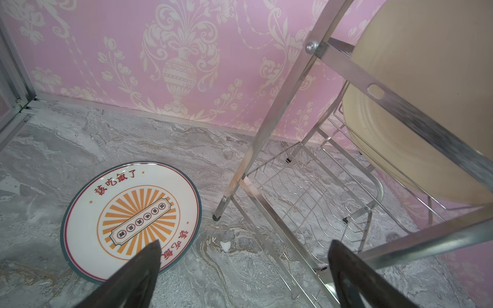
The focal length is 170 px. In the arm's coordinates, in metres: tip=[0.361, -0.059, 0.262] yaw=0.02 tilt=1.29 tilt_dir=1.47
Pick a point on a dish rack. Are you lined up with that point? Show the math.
Dish rack: at (276, 111)
Spot straight below the gripper: (181, 305)
Offset right in the picture ~ 0.032 m
Offset up in the picture ~ 0.128 m
Picture right, in the arm's axes = (cos(yaw), sin(yaw)) = (cos(0.02), sin(0.02)) = (1.000, 0.020)
Picture up, in the arm's axes = (-sin(yaw), cos(yaw)) = (-0.020, 1.000)
Move = offset right * picture right + offset up * picture up = 0.032 * (1.000, 0.020) + 0.128 * (-0.020, 1.000) = (0.029, 0.129) m
Target = tip + move = (0.361, -0.059) + (0.029, 0.129) = (0.390, 0.070) m
Length of the move = sqrt(0.029**2 + 0.129**2) = 0.132 m
Lined up (within 0.02 m)? 0.132 >= 0.02, so no
